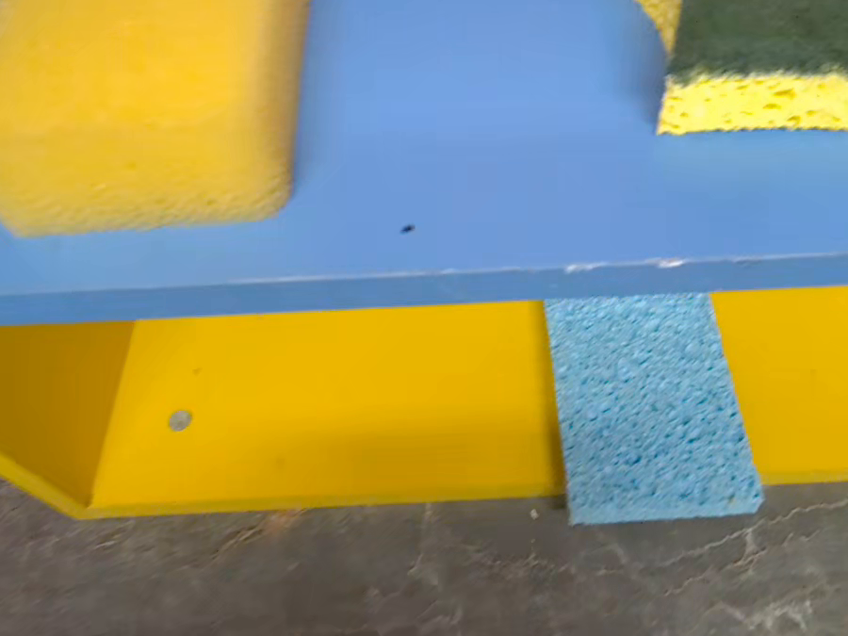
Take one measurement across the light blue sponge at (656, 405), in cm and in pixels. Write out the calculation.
Actual size ≈ 7.4 cm
Opposite edges: (559, 417), (735, 397)
Apparent size = √((735 - 559)² + (417 - 397)²) = 177 px
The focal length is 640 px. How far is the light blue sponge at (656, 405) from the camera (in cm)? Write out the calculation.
Distance from the camera = focal length × actual size / apparent size = 640 × 7.4 / 177 = 26.8 cm
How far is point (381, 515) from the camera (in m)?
0.271
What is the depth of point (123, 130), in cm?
13.4
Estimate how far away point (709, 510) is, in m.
0.250
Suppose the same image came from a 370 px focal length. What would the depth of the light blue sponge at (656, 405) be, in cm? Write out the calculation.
Distance from the camera = focal length × actual size / apparent size = 370 × 7.4 / 177 = 15.5 cm
